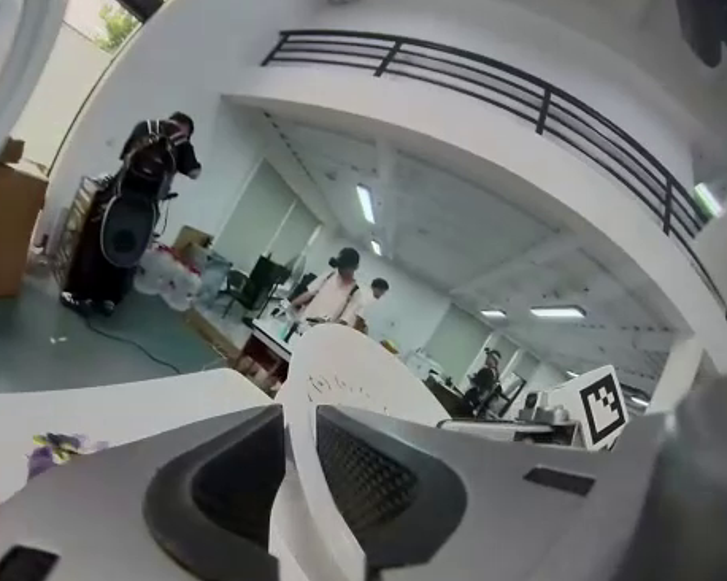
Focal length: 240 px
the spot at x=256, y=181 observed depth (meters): 3.34
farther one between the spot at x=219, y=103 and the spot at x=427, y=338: spot at x=427, y=338
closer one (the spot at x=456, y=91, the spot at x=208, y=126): spot at x=456, y=91
